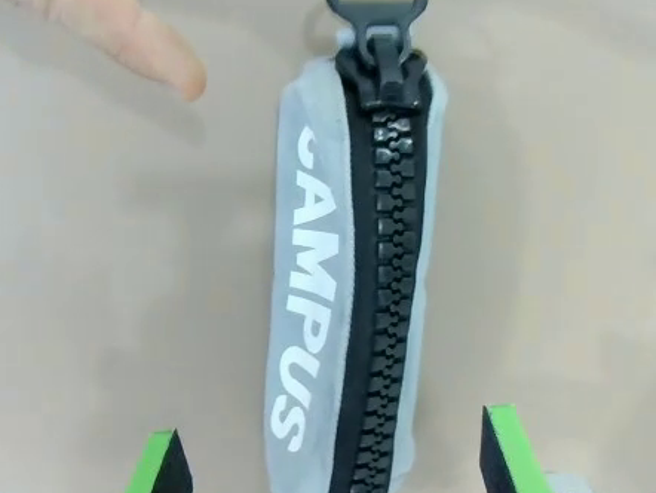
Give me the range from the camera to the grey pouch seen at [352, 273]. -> ~18.5 centimetres
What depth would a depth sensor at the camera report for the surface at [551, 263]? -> ~28.6 centimetres
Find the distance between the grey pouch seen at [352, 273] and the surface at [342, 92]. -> ~6.5 centimetres
